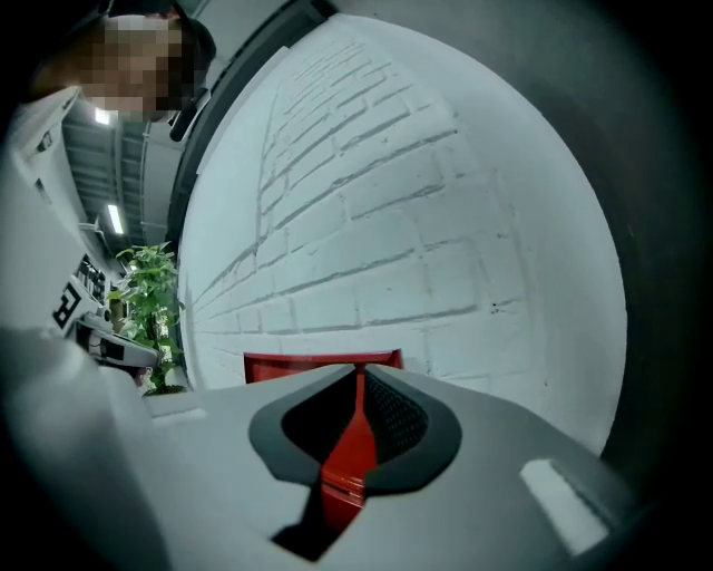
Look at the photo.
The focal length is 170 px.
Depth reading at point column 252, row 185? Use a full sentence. Looking through the camera, point column 252, row 185 is about 357 millimetres away.
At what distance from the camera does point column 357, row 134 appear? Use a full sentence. The range from the camera to point column 357, row 134 is 188 millimetres.
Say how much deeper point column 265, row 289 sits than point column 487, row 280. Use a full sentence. The depth gap between point column 487, row 280 and the farther point column 265, row 289 is 172 millimetres.
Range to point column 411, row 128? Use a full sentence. The camera is separated from point column 411, row 128 by 146 millimetres.
